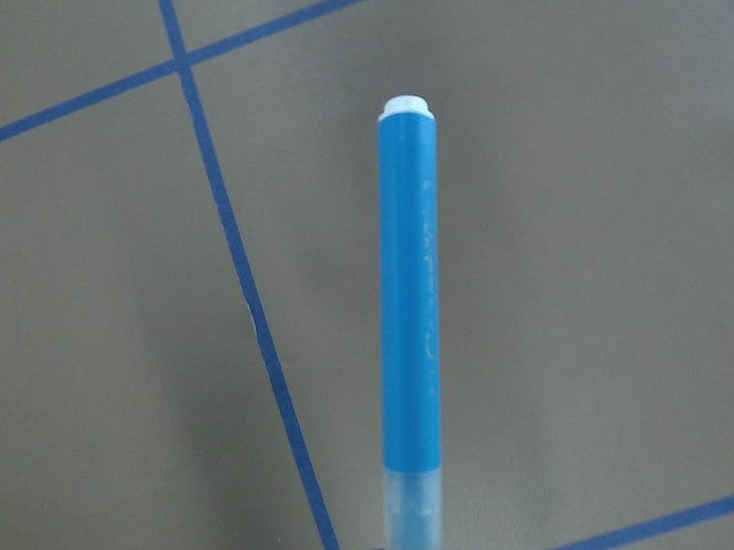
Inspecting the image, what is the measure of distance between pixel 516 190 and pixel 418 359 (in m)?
0.246

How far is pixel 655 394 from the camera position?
1.116ft

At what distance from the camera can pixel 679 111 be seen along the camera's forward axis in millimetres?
348

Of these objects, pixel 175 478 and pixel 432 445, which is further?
pixel 175 478

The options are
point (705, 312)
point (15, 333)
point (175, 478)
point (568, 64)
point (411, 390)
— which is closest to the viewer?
point (411, 390)

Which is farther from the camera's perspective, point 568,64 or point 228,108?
point 228,108

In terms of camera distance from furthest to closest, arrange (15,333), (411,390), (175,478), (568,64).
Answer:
(15,333)
(175,478)
(568,64)
(411,390)

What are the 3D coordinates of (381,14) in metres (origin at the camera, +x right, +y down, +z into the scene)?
(0.010, -0.179, 0.387)

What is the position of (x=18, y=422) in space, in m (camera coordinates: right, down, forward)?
(-0.262, 0.111, 0.421)

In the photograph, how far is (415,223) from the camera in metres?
0.145

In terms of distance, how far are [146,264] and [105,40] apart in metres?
0.175

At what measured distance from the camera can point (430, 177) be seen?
5.80 inches

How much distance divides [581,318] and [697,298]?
0.222 ft

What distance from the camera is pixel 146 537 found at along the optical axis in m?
0.396

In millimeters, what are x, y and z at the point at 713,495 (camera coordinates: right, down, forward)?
(204, 130, 331)

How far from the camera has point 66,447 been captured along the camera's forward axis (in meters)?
0.412

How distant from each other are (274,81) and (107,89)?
133mm

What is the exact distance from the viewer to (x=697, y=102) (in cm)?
34.6

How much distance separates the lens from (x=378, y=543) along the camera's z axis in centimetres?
36.5

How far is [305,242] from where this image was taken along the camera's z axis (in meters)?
0.387

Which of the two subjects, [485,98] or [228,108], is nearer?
[485,98]

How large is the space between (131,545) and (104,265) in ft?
0.662

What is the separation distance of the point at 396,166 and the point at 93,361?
1.148 ft
